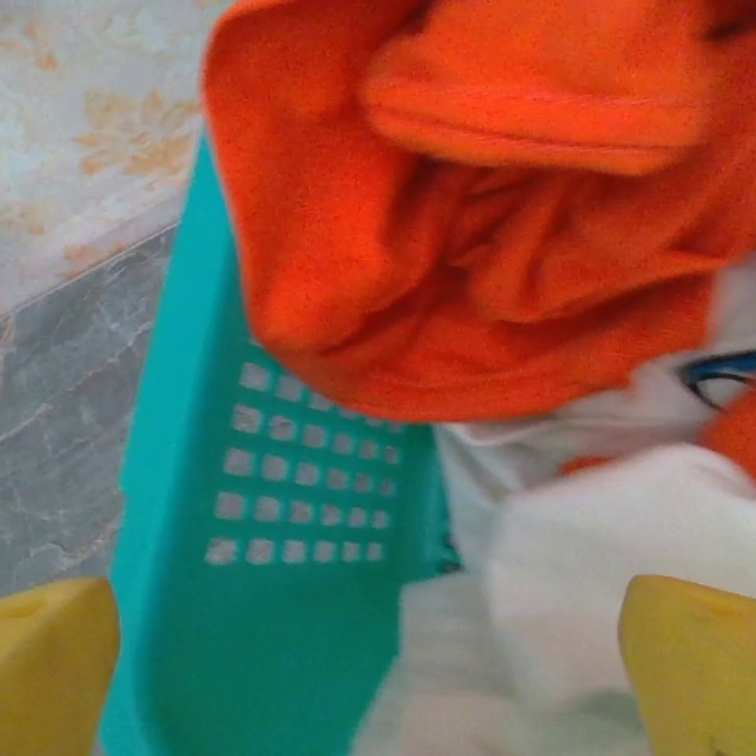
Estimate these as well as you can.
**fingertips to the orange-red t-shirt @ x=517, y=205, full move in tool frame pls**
right by 3.6 cm / up by 4.4 cm / forward by 8.0 cm

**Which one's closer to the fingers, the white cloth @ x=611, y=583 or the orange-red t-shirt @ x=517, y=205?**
the white cloth

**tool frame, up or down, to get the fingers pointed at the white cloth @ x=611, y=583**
down

